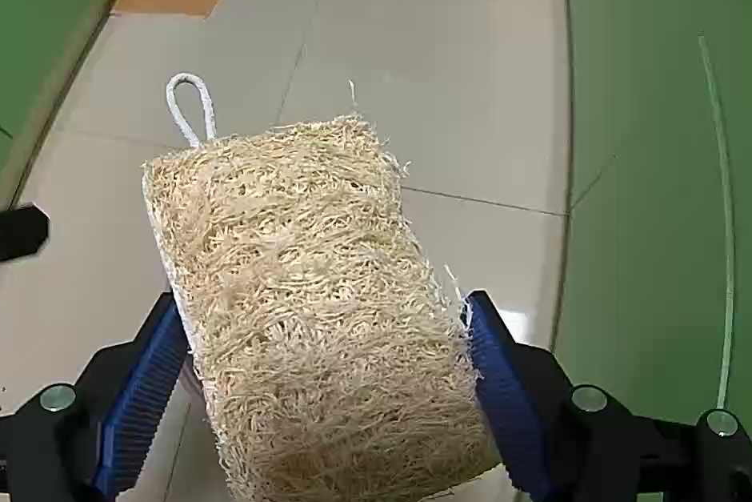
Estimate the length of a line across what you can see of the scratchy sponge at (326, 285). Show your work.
True size: about 5.5 cm
Edge pixels: (186, 327), (425, 257)
Size in pixels = sqrt((425 - 186)^2 + (327 - 257)^2) = 249 px
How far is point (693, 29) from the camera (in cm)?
27.8
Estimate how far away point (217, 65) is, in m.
0.862
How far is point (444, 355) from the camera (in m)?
0.097
